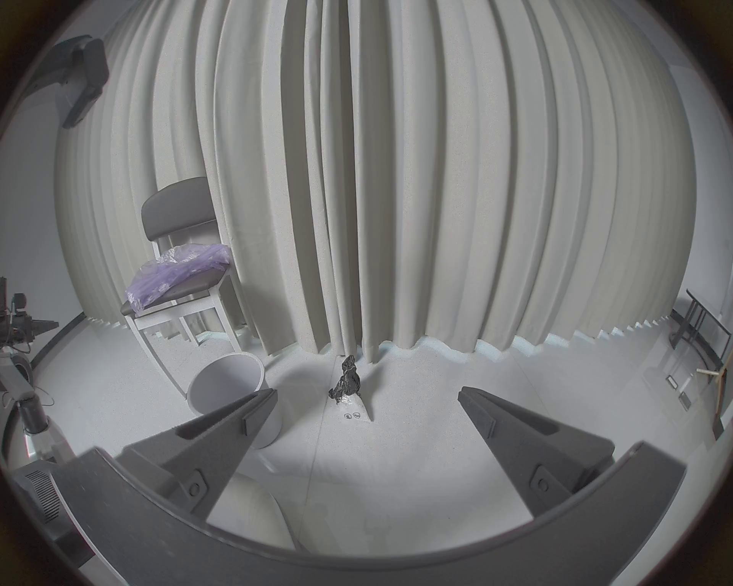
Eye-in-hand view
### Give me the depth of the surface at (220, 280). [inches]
22.8 inches

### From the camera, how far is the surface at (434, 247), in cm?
65.7 centimeters

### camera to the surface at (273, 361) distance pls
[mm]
802 millimeters

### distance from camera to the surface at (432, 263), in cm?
68.9 centimeters

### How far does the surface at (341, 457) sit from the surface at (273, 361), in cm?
51.0 centimeters

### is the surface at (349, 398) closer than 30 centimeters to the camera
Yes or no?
no

